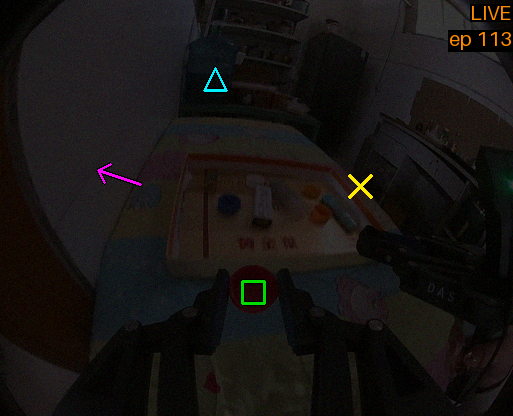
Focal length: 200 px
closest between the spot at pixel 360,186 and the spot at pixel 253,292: The spot at pixel 253,292.
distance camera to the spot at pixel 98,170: 17.1cm.
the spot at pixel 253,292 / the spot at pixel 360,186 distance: 44.3cm.
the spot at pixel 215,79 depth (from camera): 81.0cm.
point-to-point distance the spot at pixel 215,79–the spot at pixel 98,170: 93.5cm.
